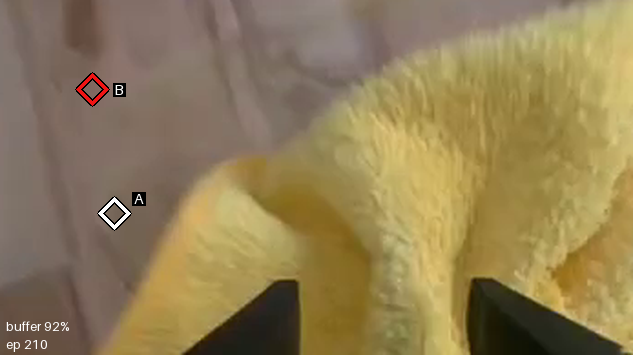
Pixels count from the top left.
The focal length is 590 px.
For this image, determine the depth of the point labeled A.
around 242 millimetres
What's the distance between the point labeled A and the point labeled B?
around 56 millimetres
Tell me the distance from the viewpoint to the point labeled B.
around 256 millimetres
